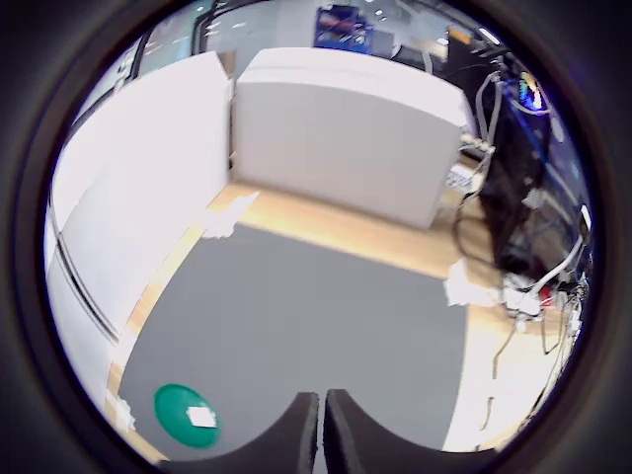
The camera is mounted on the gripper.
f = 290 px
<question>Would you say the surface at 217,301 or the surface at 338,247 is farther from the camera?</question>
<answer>The surface at 338,247.</answer>
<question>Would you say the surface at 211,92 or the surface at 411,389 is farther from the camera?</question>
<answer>The surface at 211,92.</answer>
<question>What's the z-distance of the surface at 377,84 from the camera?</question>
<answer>11.8in.</answer>
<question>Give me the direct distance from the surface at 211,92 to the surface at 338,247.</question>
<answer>11.8in.</answer>
